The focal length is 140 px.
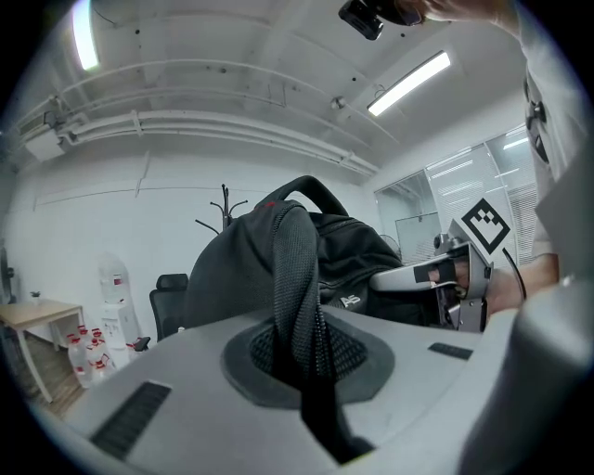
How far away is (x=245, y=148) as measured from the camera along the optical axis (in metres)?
1.826

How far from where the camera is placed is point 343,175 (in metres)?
2.764

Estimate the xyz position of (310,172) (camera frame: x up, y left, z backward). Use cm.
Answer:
(112.9, -19.2, -233.4)

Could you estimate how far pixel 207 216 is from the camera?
144.2 cm

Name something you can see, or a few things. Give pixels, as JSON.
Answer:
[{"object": "mesh strap", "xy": [300, 277]}]

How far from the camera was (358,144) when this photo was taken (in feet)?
8.316

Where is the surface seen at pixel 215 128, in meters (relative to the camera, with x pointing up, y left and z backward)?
(1.234, 0.957, -1.227)

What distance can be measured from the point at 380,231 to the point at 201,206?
10.002 feet

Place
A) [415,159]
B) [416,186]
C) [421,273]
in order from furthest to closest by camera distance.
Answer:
1. [416,186]
2. [415,159]
3. [421,273]

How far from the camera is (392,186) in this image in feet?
7.591

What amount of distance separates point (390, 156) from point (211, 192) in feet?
10.081

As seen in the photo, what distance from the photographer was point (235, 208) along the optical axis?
5.324 feet

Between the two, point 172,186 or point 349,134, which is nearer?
point 172,186

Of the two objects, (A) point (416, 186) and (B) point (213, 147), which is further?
(A) point (416, 186)

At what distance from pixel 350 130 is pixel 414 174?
1483mm

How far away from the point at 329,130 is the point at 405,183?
171.6 cm

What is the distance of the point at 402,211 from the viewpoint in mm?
2415

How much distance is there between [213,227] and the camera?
57.49 inches
